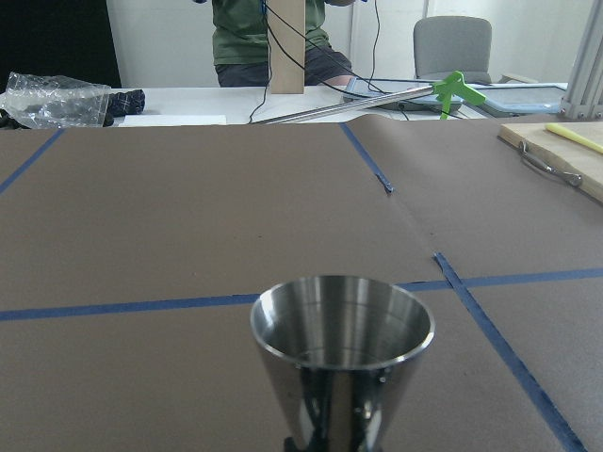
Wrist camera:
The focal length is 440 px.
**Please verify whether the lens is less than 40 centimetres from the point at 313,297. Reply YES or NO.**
YES

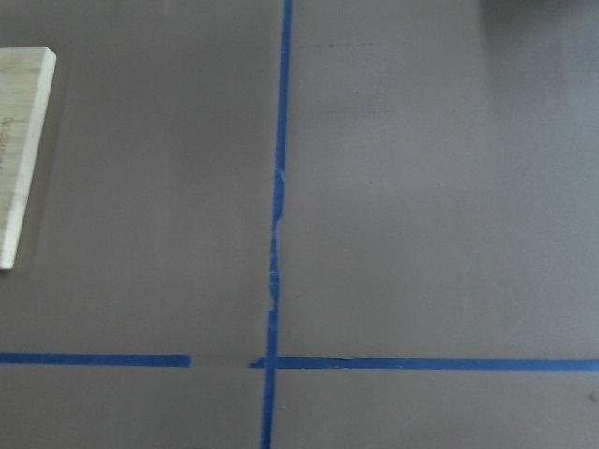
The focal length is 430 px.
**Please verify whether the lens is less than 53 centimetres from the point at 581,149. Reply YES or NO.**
YES

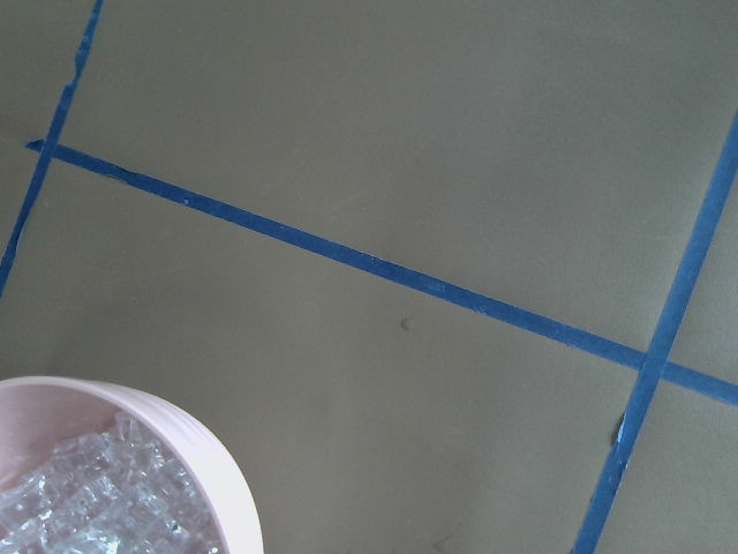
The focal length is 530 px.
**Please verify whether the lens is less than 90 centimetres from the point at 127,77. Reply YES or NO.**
YES

